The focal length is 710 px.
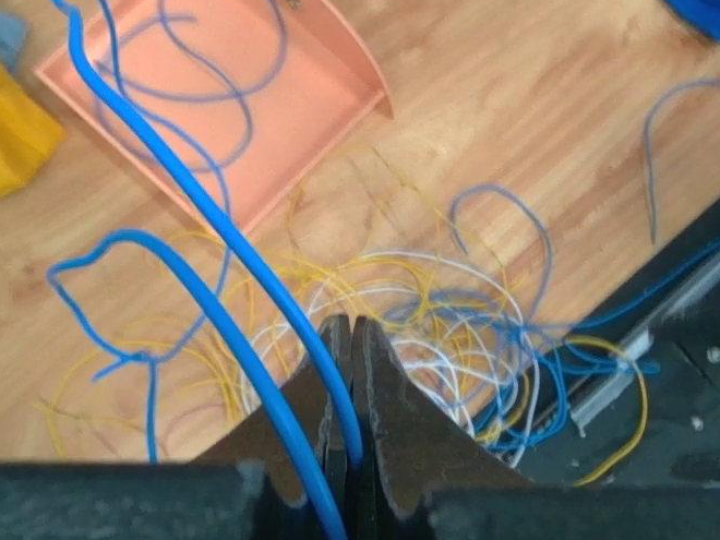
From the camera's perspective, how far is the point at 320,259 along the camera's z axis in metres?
0.524

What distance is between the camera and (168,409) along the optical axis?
49.6 centimetres

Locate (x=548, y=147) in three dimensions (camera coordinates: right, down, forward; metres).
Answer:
(0.150, -0.098, 0.561)

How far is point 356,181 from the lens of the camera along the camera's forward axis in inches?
21.08

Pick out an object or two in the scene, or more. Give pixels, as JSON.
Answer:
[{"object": "blue cable", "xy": [190, 181]}]

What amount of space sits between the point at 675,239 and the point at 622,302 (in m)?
0.071

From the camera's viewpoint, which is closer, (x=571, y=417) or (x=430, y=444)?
(x=430, y=444)

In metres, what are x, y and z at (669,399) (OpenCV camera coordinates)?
(0.236, 0.099, 0.543)

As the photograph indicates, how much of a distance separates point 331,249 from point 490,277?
123 mm

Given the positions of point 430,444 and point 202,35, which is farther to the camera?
point 202,35

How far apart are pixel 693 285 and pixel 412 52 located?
0.289 metres

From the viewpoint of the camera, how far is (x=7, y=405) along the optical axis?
482 mm

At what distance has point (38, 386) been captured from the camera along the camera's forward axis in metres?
0.486

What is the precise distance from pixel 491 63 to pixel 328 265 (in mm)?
211

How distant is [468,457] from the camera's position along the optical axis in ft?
0.253

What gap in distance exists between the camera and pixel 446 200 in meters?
0.544

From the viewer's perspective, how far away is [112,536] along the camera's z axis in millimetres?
31
